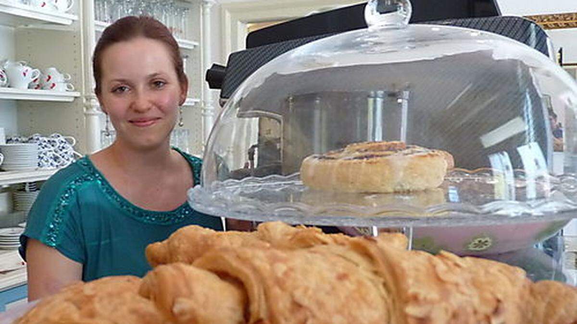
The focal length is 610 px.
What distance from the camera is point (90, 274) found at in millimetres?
1264

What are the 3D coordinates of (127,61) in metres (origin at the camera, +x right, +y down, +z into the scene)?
(-0.33, -0.21, 1.26)

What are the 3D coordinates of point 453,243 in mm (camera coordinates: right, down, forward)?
(161, 79, 600)

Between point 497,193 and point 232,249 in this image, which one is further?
point 497,193

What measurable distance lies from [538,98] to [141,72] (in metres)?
0.81

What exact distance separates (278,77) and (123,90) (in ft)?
1.93

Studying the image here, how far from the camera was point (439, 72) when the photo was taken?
29.5 inches

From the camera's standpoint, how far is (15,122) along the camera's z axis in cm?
265

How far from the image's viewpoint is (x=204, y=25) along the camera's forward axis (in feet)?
11.2

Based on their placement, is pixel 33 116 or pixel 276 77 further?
pixel 33 116

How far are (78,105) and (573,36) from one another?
81.2 inches

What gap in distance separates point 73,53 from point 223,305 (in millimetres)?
2537

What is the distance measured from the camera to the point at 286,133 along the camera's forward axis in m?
0.76

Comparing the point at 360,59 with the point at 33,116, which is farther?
the point at 33,116

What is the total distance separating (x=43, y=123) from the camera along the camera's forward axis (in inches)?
105

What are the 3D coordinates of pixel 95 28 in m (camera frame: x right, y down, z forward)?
(-0.86, -0.59, 2.73)

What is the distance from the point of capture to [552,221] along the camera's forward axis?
1.88ft

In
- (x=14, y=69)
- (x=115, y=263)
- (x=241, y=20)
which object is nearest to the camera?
(x=115, y=263)

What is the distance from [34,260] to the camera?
4.05ft

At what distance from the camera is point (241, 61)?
1087 mm

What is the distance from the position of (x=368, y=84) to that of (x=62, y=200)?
755 mm

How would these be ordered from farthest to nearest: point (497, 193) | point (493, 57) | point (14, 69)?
point (14, 69) > point (493, 57) > point (497, 193)

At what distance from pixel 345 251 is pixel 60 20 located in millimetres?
2419
